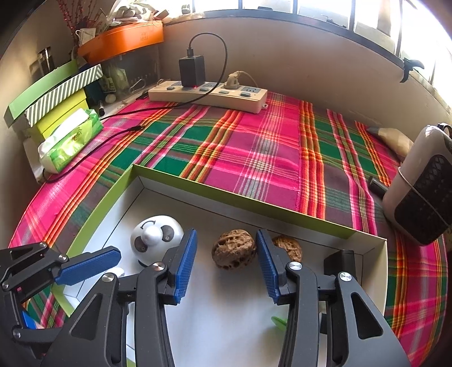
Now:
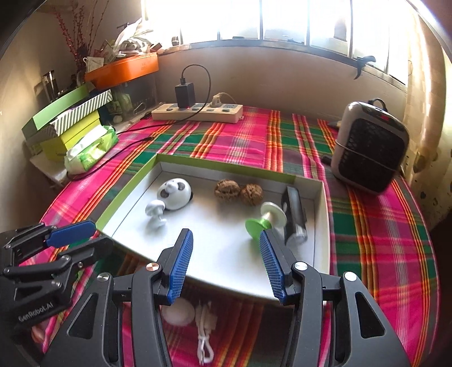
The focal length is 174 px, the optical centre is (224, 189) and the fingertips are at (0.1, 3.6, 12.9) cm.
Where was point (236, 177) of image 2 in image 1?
[257, 218]
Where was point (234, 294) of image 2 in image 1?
out of view
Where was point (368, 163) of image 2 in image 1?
[426, 210]
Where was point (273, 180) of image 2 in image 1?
[318, 231]
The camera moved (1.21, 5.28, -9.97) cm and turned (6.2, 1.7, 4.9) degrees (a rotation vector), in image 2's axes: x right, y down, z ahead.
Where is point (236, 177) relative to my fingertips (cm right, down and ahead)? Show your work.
Match in image 1: (257, 218)
Lens distortion: small
Without the rotation = (257, 218) rotated by (-6.2, -1.7, -4.9) degrees = (256, 235)
Shift in y = 235 - 177 = 58 px
Pixels from centre = 235 - 189 = 46 px
Depth = (focal length * move down - pixels from centre * move ahead) / shift = (174 * 5.28 - 46 * (-9.97)) / 58 = (918.72 - (-458.62)) / 58 = 1377.34 / 58 = 23.7 cm
Right of the camera = (x - centre x) * depth / focal length = (236 - 224) * 23.7 / 174 = 1.6 cm
Down from the camera = (y - centre y) * depth / focal length = (177 - 189) * 23.7 / 174 = -1.6 cm
From the fingertips = (right, down, depth) - fingertips = (1.6, -1.6, 23.7) - (0.1, 3.6, 12.9) = (1.5, -5.2, 10.8) cm
Between the fingers? no
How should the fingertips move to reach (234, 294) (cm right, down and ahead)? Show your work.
Match in image 1: out of view, so can't triangulate
Estimated depth: about 12.5 cm
Right of the camera: about 0.8 cm
Down from the camera: about 8.7 cm
From the fingertips = (right, down, depth) - fingertips = (0.8, 8.7, 12.5) - (0.1, 3.6, 12.9) = (0.7, 5.1, -0.4) cm
Between the fingers? no
